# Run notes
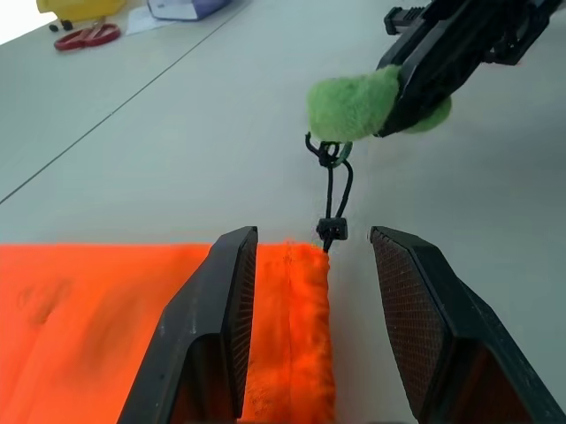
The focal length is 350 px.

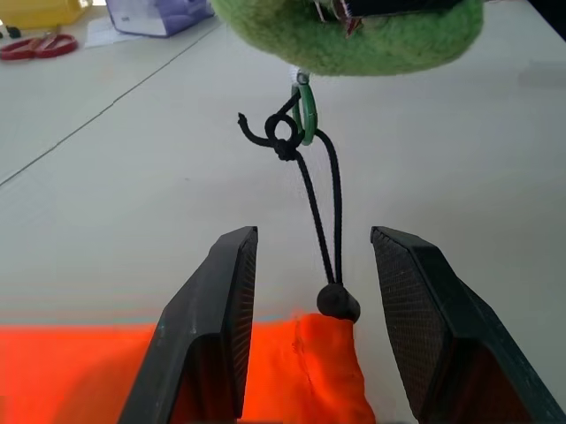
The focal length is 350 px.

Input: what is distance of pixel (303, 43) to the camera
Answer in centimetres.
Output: 8.0
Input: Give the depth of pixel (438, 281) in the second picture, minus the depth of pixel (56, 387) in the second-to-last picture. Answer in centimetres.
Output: -4.8
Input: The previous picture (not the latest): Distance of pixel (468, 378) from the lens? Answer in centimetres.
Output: 6.2
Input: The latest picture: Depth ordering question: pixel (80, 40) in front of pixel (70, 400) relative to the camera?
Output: Nope
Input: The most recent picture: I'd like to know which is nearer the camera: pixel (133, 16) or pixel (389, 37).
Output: pixel (389, 37)
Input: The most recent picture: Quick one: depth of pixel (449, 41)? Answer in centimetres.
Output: 8.1
